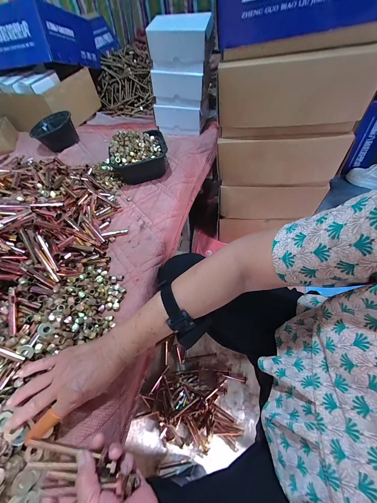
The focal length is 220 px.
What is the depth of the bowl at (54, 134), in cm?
82.2
